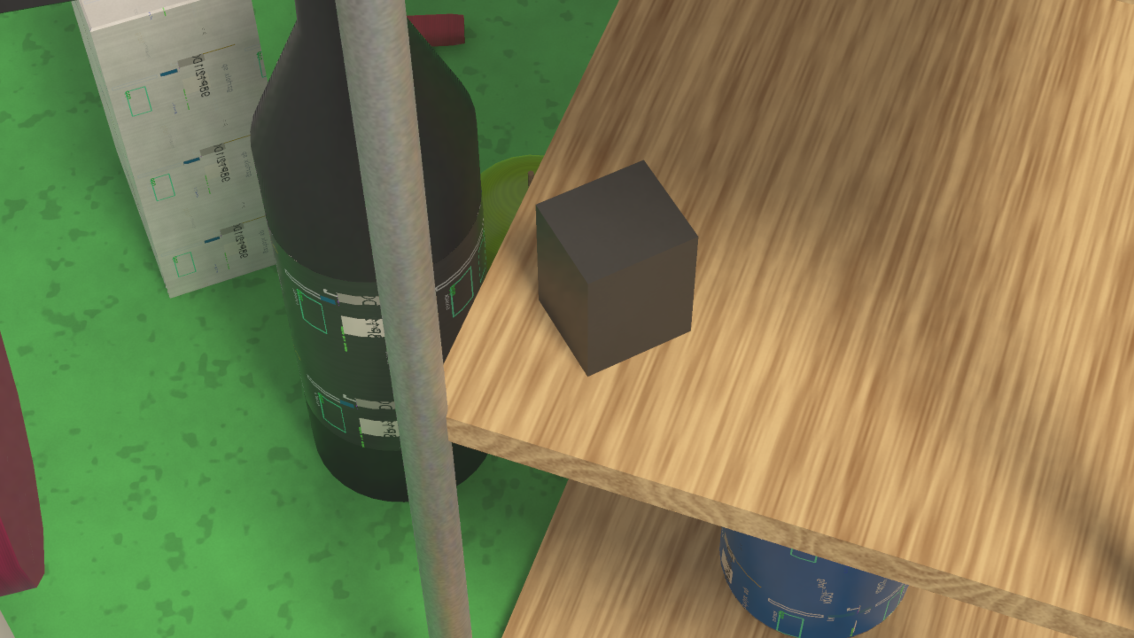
1. Where along the depth axis is pixel (1046,271), counting from the camera? (Unit: cm) Round it. Spell it out.
Fifty-five centimetres.
2. Where along the depth axis is the block near (616,267), counting from the camera? (Unit: cm) Round it. Spell it out.
Fifty centimetres.
3. Where along the depth axis is pixel (693,205), counting from the camera? (Unit: cm) Round it. Spell it out.
Fifty-seven centimetres.
4. Where along the depth axis is pixel (827,564), counting from the camera? (Unit: cm) Round it. Spell it out.
Sixty-eight centimetres.
5. Where along the depth axis is pixel (393,462), counting from the camera? (Unit: cm) Round it. Spell it out.
Seventy-five centimetres.
6. Where along the depth axis is pixel (524,580), counting from the camera? (Unit: cm) Round it. Spell it out.
Seventy-six centimetres.
7. Distance of pixel (578,587) from the lens? (Unit: cm) Round it. Spell it out.
Seventy-four centimetres.
